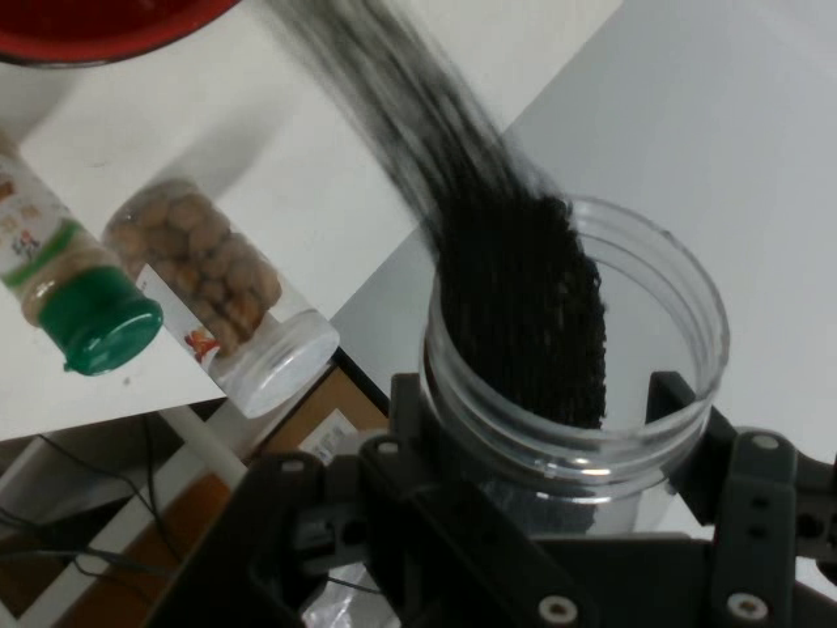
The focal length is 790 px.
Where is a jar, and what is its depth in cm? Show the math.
Pixel: (233, 313)
Edge pixels: (132, 198), (301, 385)
Apparent span = √((301 − 132)² + (385 − 198)²) = 252 px
Real span ≈ 13.1 cm
Depth = focal length × real span / apparent span = 790 × 13.1 / 252 = 41.1 cm
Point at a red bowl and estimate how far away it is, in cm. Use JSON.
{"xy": [42, 32], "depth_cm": 21.6}
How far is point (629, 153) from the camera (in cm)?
100.2
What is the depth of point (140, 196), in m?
0.412
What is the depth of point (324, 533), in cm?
13.7
